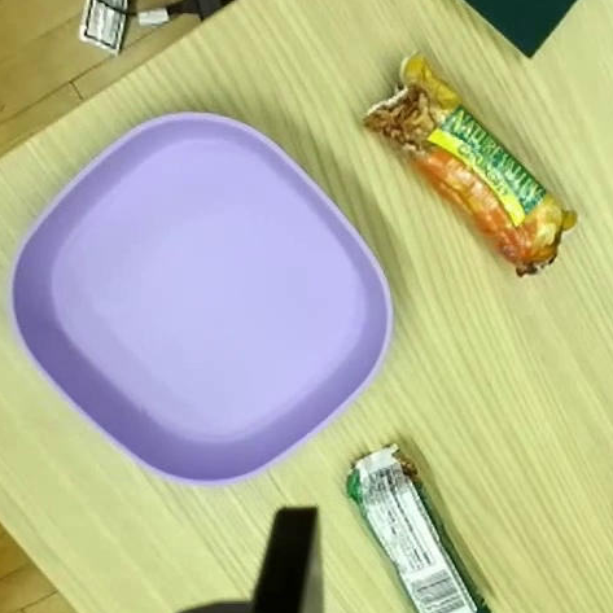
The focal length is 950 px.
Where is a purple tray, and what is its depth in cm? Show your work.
Pixel: (197, 279)
Edge pixels: (77, 176), (324, 424)
Apparent span = √((324 − 77)² + (424 − 176)²) = 350 px
True span ≈ 18.5 cm
Depth = focal length × true span ÷ apparent span = 950 × 18.5 ÷ 350 = 50.2 cm
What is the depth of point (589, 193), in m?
0.523
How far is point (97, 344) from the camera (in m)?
0.543
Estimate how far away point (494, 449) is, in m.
0.579
